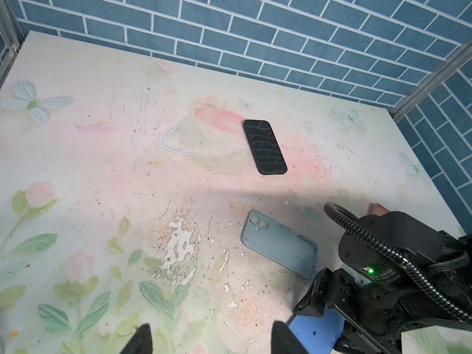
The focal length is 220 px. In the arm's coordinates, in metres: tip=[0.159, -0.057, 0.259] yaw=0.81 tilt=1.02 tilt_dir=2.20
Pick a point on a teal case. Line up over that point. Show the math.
Teal case: pixel (278, 242)
Where the gripper would land: (156, 340)
Offset right in the image ~ 0.213 m
Offset up in the image ~ 0.150 m
Image right, in the arm's axes = (cos(yaw), sin(yaw)) = (cos(0.81), sin(0.81)) = (0.689, 0.724)
Image up, in the arm's axes = (-sin(yaw), cos(yaw)) = (-0.724, 0.689)
Move = offset right * image right + offset up * image up = 0.213 * (0.689, 0.724) + 0.150 * (-0.724, 0.689) = (0.038, 0.258) m
Goal = tip + move = (0.159, -0.057) + (0.038, 0.258) = (0.197, 0.201) m
Distance to move = sqrt(0.038**2 + 0.258**2) = 0.261 m
Lined up already (within 0.02 m)? 0.261 >= 0.02, so no
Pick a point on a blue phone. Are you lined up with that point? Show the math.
Blue phone: pixel (314, 333)
Where the gripper would land: (156, 340)
Offset right in the image ~ 0.245 m
Offset up in the image ~ 0.007 m
Image right, in the arm's axes = (cos(yaw), sin(yaw)) = (cos(0.81), sin(0.81)) = (0.689, 0.724)
Image up, in the arm's axes = (-sin(yaw), cos(yaw)) = (-0.724, 0.689)
Move = offset right * image right + offset up * image up = 0.245 * (0.689, 0.724) + 0.007 * (-0.724, 0.689) = (0.164, 0.182) m
Goal = tip + move = (0.159, -0.057) + (0.164, 0.182) = (0.323, 0.125) m
Distance to move = sqrt(0.164**2 + 0.182**2) = 0.245 m
Lined up (within 0.02 m)? 0.245 >= 0.02, so no
